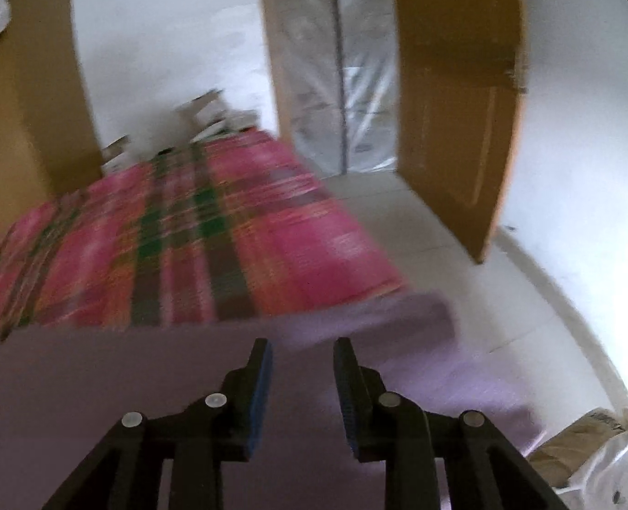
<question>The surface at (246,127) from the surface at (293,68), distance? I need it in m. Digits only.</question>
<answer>0.63</answer>
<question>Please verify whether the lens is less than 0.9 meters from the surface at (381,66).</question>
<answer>nope</answer>
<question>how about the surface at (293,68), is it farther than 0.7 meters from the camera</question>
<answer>yep</answer>
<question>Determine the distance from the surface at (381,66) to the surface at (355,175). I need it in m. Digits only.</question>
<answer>0.80</answer>
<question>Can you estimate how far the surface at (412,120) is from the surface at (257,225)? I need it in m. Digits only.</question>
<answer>1.60</answer>
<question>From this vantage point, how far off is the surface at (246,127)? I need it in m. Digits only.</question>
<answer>1.09</answer>
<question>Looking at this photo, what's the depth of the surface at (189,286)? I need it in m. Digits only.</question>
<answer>0.22</answer>
